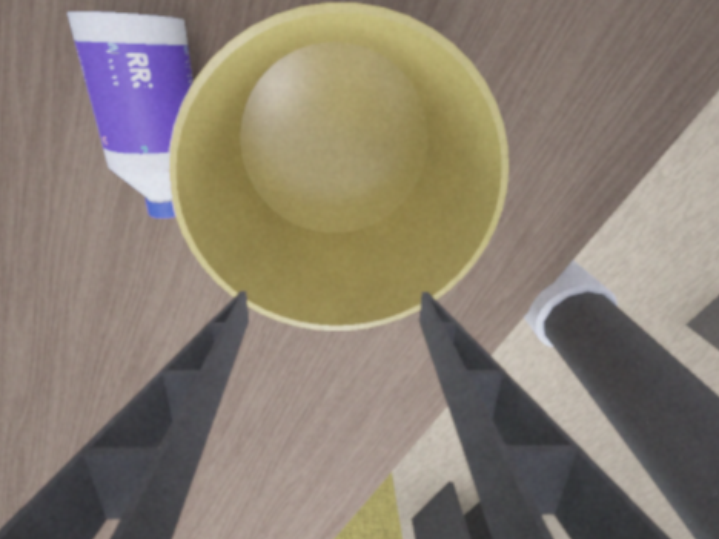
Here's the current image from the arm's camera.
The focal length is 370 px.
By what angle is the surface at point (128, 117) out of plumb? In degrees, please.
88

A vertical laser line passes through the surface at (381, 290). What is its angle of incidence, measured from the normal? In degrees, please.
89

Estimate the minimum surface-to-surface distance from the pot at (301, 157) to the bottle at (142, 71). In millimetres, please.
15

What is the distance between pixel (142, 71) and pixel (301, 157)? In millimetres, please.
135

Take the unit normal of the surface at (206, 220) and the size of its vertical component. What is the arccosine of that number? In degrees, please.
89

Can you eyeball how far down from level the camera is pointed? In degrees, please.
58

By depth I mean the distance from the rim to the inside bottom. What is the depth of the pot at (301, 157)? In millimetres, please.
128

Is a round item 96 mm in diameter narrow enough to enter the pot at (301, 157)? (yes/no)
Yes.

